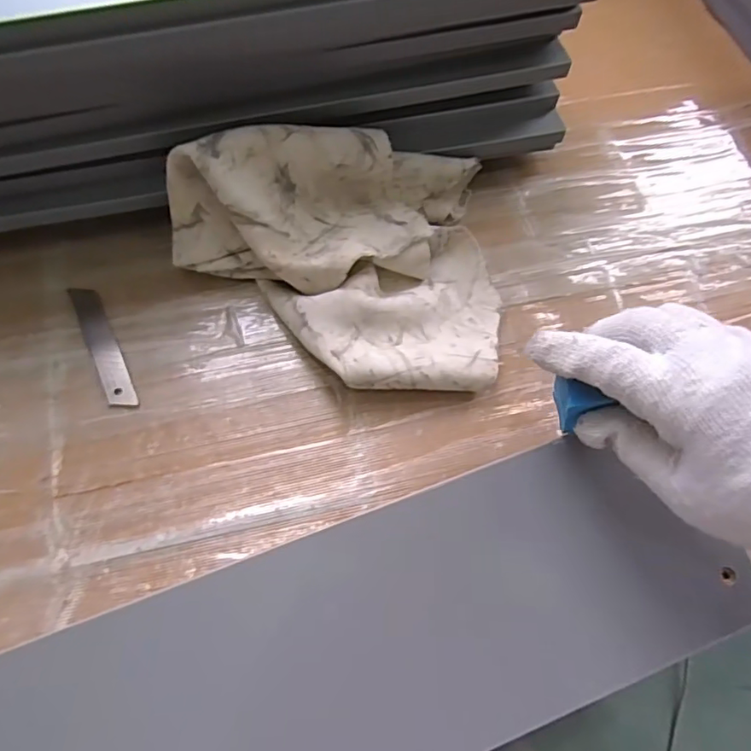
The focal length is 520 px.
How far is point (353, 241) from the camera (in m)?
0.29
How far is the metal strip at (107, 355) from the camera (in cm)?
34.6
